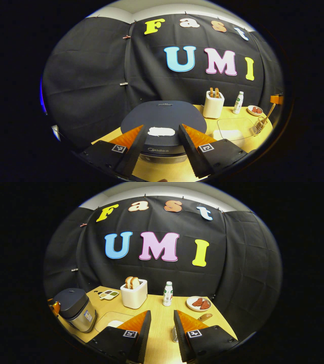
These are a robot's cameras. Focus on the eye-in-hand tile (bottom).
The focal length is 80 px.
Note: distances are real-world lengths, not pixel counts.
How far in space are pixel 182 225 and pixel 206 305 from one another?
88.5 centimetres

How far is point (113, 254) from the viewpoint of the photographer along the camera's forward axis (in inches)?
26.56

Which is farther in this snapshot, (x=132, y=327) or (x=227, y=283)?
(x=227, y=283)

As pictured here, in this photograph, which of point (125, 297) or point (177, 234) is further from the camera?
point (177, 234)

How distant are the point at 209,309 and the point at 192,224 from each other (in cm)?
95.1

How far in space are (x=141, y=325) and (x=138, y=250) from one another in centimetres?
73.1

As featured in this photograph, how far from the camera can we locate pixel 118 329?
0.064 meters

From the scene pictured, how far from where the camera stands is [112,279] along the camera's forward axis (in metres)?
0.734

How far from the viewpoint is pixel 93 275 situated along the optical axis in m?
0.678

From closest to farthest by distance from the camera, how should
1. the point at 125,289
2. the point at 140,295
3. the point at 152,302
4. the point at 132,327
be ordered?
the point at 132,327 → the point at 125,289 → the point at 140,295 → the point at 152,302

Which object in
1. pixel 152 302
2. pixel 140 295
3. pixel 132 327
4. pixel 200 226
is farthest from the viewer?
pixel 200 226

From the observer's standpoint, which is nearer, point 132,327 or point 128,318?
point 132,327

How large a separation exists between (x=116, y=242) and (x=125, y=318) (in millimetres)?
755

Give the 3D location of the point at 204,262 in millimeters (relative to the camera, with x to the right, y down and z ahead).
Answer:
(454, -144, 779)

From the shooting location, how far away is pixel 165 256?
0.742m

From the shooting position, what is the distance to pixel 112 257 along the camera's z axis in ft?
2.235

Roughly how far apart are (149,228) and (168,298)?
725 mm

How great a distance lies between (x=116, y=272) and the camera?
72.4cm

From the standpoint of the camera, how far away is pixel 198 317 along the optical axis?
420 mm

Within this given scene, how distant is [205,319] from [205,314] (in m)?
0.018

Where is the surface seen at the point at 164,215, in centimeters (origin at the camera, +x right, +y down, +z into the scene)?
(1.8, -71.2, 62.9)

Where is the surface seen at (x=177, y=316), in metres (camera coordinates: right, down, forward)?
(0.024, 0.077, 0.113)

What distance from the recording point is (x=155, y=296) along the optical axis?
0.698 m
